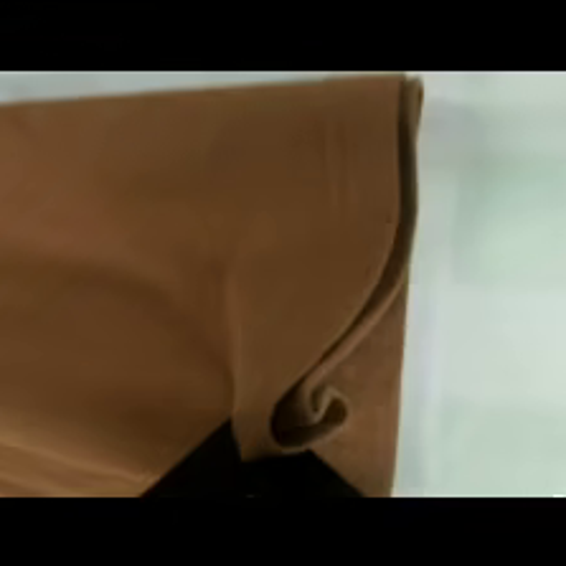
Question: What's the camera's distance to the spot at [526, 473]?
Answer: 0.216 m.

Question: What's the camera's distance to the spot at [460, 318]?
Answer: 0.203 m.

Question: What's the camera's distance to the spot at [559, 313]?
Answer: 0.193 m.

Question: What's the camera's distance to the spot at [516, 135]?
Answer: 0.182 m.

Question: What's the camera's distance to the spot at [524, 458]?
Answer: 0.214 m.

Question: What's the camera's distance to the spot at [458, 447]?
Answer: 0.220 m.

